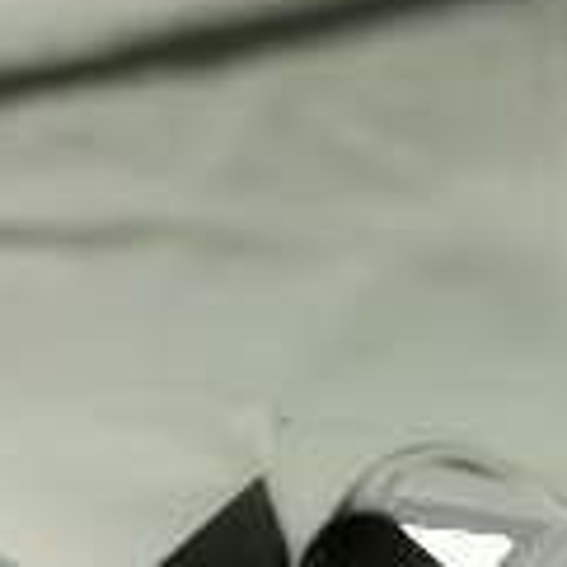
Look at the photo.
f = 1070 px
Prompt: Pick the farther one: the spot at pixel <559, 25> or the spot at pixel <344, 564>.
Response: The spot at pixel <559, 25>

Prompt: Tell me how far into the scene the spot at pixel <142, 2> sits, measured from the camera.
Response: 267 mm

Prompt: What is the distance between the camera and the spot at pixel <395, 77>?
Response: 234 mm

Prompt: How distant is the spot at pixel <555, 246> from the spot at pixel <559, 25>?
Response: 47 mm

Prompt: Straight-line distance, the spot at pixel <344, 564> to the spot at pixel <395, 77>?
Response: 120 mm

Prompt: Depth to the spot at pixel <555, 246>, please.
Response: 230 mm

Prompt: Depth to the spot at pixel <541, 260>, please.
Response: 233 mm

